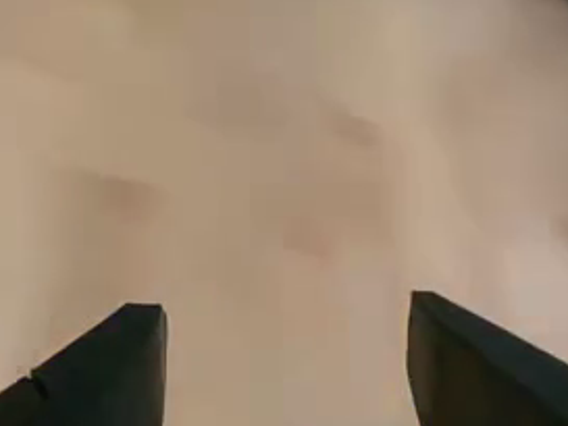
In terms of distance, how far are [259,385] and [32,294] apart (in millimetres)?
107

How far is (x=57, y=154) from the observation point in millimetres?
306

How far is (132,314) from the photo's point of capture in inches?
3.74

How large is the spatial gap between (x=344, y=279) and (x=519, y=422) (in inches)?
10.88

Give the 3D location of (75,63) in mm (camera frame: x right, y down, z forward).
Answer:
(-106, -76, 333)

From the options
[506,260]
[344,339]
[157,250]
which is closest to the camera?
[157,250]

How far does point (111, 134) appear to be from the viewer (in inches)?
12.79

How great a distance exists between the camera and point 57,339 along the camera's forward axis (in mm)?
271

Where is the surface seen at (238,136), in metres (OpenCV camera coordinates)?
(-0.025, -0.041, 0.361)

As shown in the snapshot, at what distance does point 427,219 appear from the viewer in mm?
398

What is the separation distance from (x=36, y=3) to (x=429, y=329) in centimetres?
30.9

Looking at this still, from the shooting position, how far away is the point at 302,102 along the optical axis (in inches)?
15.51

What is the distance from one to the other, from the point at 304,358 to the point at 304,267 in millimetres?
47

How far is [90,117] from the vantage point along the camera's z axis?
0.323 m

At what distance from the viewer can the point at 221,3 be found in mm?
399

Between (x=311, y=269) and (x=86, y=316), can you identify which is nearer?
(x=86, y=316)

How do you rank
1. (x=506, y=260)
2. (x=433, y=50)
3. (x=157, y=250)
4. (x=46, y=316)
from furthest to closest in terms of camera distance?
(x=433, y=50) → (x=506, y=260) → (x=157, y=250) → (x=46, y=316)

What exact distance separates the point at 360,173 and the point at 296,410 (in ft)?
0.473

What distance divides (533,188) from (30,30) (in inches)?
12.82

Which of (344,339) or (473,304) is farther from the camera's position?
(473,304)

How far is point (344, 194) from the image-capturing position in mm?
377

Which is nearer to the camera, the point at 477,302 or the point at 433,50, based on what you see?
the point at 477,302

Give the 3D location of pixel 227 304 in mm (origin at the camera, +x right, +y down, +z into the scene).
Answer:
(-27, 43, 315)
